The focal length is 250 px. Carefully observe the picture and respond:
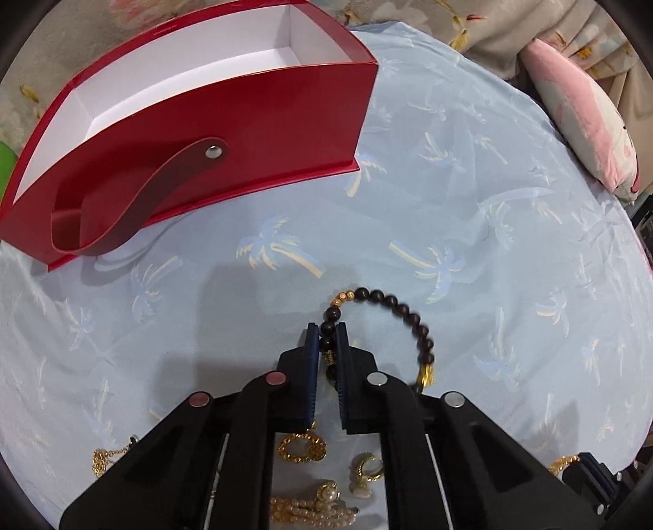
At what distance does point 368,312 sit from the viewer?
0.444ft

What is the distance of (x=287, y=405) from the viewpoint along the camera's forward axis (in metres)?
0.070

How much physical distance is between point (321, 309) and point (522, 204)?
215 millimetres

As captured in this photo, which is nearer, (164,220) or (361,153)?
(164,220)

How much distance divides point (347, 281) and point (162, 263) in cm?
12.3

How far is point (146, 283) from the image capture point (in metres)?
0.137

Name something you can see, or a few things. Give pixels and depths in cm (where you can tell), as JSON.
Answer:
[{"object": "dark red strap handle", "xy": [138, 198], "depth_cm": 10.7}, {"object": "open red box", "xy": [253, 110], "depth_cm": 11.0}, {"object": "dark beaded bracelet", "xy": [396, 308]}]

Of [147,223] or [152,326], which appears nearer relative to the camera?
[152,326]

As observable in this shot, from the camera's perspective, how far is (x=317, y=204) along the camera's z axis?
168 millimetres

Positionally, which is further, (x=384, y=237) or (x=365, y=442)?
(x=384, y=237)

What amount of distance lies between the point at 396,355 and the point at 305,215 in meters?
0.103

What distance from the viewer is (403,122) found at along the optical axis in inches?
8.70

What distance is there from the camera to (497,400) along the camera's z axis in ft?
0.360

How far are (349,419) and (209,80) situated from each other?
13.33 inches

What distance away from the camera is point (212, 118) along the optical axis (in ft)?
0.342

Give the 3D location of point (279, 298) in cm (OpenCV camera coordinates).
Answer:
(-2.6, 1.9, 13.7)

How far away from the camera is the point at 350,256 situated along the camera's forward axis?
0.151m

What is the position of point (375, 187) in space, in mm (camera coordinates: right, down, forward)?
(36, -57, 177)
